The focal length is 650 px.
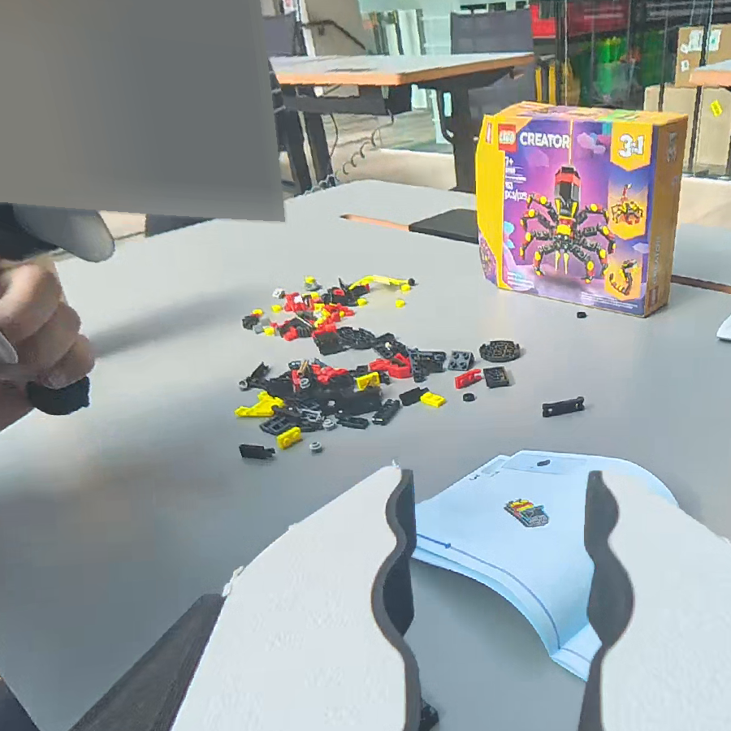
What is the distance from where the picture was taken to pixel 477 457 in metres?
0.391

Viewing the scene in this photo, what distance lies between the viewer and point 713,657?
0.069m

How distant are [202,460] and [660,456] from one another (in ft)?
0.936

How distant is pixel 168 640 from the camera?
86mm

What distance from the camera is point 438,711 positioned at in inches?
9.12

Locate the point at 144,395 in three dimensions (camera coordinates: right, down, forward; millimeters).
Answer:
(-158, 31, 548)

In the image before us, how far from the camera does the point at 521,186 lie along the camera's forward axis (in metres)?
0.593

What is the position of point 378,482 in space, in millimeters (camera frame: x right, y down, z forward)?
(3, 22, 120)

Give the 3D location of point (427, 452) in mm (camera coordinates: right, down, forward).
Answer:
(40, 55, 406)

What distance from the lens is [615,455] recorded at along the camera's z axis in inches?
14.46

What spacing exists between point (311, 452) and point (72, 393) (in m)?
0.132

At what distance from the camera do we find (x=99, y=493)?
1.400 feet

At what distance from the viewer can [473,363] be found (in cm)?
51.0

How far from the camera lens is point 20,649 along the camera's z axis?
0.313 m
